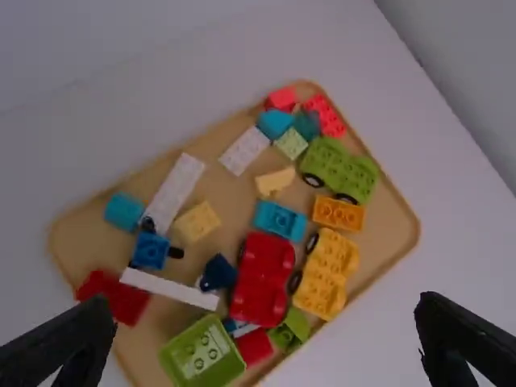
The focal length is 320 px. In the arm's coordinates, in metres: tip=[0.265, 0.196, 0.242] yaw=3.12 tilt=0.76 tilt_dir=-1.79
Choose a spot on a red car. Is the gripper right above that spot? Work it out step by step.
Red car: pixel (268, 255)
Where the gripper would land: (221, 294)
Error right in the picture ≈ 0.049 m
Error up in the picture ≈ 0.040 m
Picture right, in the arm's axes = (cos(yaw), sin(yaw)) = (cos(3.12), sin(3.12)) = (-1.000, 0.022)
Picture up, in the arm's axes = (-sin(yaw), cos(yaw)) = (-0.022, -1.000)
Move = error right * picture right + error up * picture up = 0.049 * (-1.000, 0.022) + 0.040 * (-0.022, -1.000) = (-0.050, -0.039) m
Target = tip + move = (0.265, 0.196) + (-0.050, -0.039) = (0.215, 0.157) m
Length of the move = sqrt((-0.050)^2 + (-0.039)^2) = 0.063 m
Lined up (within 0.02 m)? 0.063 >= 0.02, so no
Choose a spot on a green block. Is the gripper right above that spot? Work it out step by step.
Green block: pixel (291, 143)
Where the gripper would land: (221, 294)
Error right in the picture ≈ 0.079 m
Error up in the picture ≈ 0.179 m
Picture right, in the arm's axes = (cos(yaw), sin(yaw)) = (cos(3.12), sin(3.12)) = (-1.000, 0.022)
Picture up, in the arm's axes = (-sin(yaw), cos(yaw)) = (-0.022, -1.000)
Move = error right * picture right + error up * picture up = 0.079 * (-1.000, 0.022) + 0.179 * (-0.022, -1.000) = (-0.083, -0.177) m
Target = tip + move = (0.265, 0.196) + (-0.083, -0.177) = (0.182, 0.019) m
Length of the move = sqrt((-0.083)^2 + (-0.177)^2) = 0.195 m
Lined up (within 0.02 m)? 0.195 >= 0.02, so no
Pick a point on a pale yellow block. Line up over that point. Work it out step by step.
Pale yellow block: pixel (197, 222)
Where the gripper would land: (221, 294)
Error right in the picture ≈ -0.029 m
Error up in the picture ≈ 0.076 m
Picture right, in the arm's axes = (cos(yaw), sin(yaw)) = (cos(3.12), sin(3.12)) = (-1.000, 0.022)
Picture up, in the arm's axes = (-sin(yaw), cos(yaw)) = (-0.022, -1.000)
Move = error right * picture right + error up * picture up = -0.029 * (-1.000, 0.022) + 0.076 * (-0.022, -1.000) = (0.027, -0.077) m
Target = tip + move = (0.265, 0.196) + (0.027, -0.077) = (0.292, 0.119) m
Length of the move = sqrt(0.027^2 + (-0.077)^2) = 0.082 m
Lined up before moving (within 0.02 m)? 0.082 >= 0.02, so no
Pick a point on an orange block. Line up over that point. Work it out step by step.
Orange block: pixel (337, 214)
Where the gripper would land: (221, 294)
Error right in the picture ≈ 0.136 m
Error up in the picture ≈ 0.093 m
Picture right, in the arm's axes = (cos(yaw), sin(yaw)) = (cos(3.12), sin(3.12)) = (-1.000, 0.022)
Picture up, in the arm's axes = (-sin(yaw), cos(yaw)) = (-0.022, -1.000)
Move = error right * picture right + error up * picture up = 0.136 * (-1.000, 0.022) + 0.093 * (-0.022, -1.000) = (-0.138, -0.090) m
Target = tip + move = (0.265, 0.196) + (-0.138, -0.090) = (0.127, 0.106) m
Length of the move = sqrt((-0.138)^2 + (-0.090)^2) = 0.165 m
Lined up before moving (within 0.02 m)? 0.165 >= 0.02, so no
